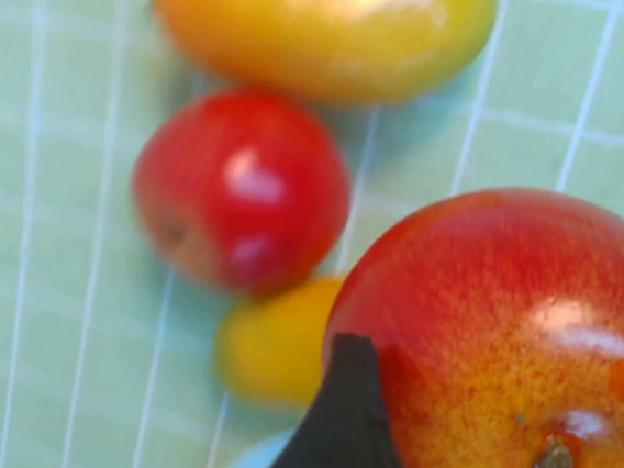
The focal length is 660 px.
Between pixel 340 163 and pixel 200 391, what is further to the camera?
pixel 200 391

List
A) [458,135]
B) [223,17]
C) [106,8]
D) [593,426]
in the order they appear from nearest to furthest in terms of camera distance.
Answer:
[593,426] → [223,17] → [458,135] → [106,8]

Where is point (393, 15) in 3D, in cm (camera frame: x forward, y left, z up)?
(21.9, -2.6, 7.1)

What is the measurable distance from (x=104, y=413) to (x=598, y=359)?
11.89 inches

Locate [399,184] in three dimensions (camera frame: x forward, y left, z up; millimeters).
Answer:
(284, -37, 21)

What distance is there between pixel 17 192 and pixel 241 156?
16.3 centimetres

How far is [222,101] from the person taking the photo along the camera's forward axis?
0.235 metres

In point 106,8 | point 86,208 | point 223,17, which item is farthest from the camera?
point 86,208

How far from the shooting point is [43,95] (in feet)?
1.032

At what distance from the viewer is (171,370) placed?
1.097 ft

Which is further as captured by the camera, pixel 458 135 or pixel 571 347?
pixel 458 135

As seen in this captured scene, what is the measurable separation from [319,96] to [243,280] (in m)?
0.073

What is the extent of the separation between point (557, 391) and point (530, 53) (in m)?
0.190

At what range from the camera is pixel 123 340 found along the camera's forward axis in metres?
0.337

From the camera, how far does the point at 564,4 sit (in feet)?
0.830

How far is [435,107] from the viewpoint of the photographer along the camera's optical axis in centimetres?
27.3

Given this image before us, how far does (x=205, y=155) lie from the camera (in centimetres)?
22.3

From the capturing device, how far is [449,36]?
0.225 meters

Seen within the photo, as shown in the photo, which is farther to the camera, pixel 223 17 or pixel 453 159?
pixel 453 159

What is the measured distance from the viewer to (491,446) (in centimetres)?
10.2

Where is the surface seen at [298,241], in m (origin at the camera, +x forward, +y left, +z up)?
(0.234, 0.005, -0.003)

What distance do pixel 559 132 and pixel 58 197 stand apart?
0.752ft

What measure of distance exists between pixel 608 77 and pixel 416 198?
3.34 inches
